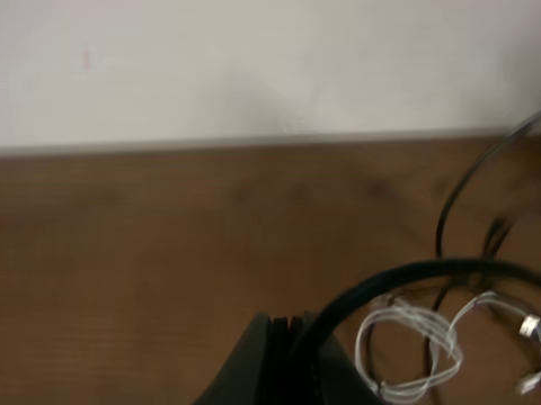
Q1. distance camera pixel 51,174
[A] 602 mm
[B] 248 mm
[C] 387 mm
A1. A

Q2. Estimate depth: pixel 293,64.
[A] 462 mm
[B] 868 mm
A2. A

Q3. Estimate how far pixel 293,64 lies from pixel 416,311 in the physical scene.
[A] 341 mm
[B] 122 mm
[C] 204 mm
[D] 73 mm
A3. A

